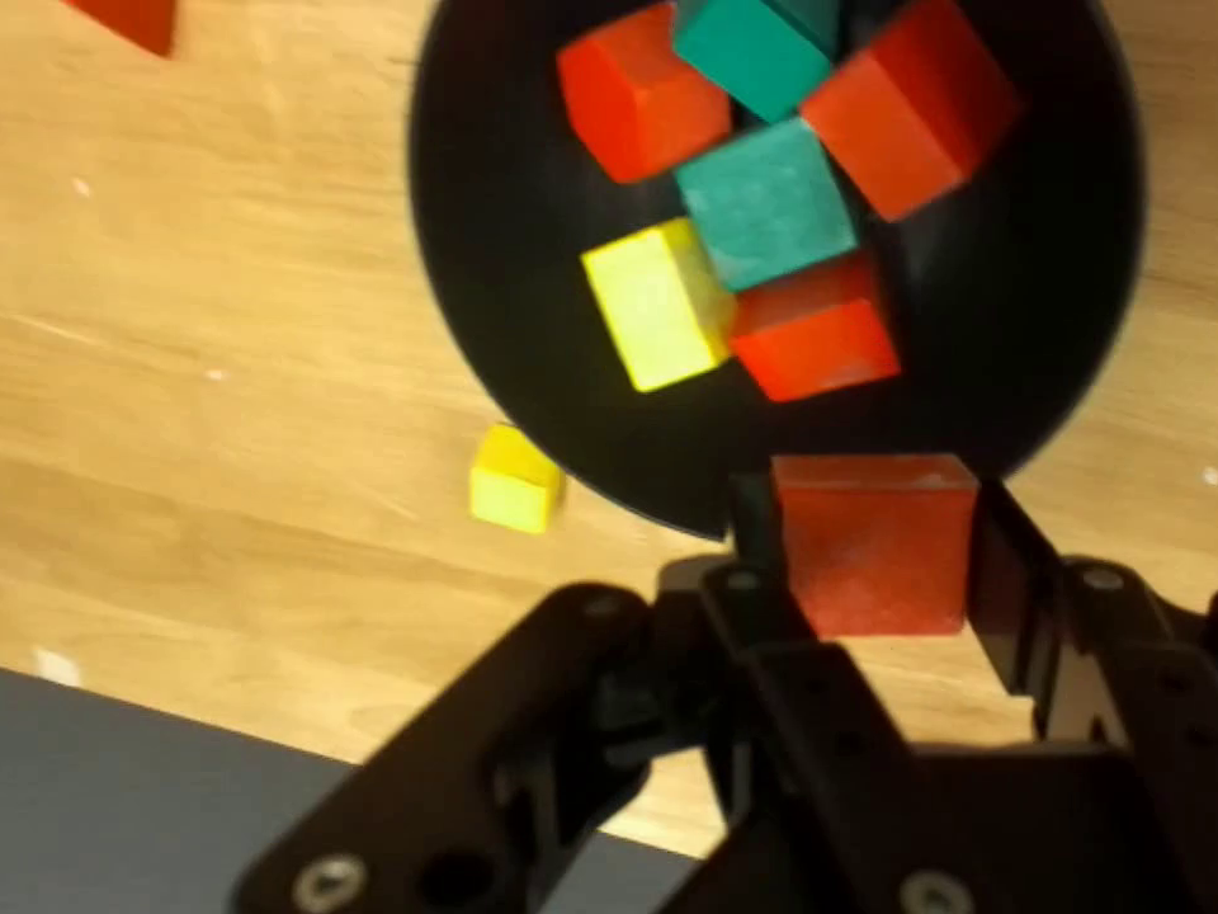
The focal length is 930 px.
**Suppose someone at the camera is told the yellow five-sided block located at (665, 300) is leftward of the red cube located at (914, 109). Were they told the truth?**
yes

**If you packed items into a bag while scanning the picture left to right, would the yellow five-sided block located at (665, 300) go in after the red cube located at (914, 109)?**
no

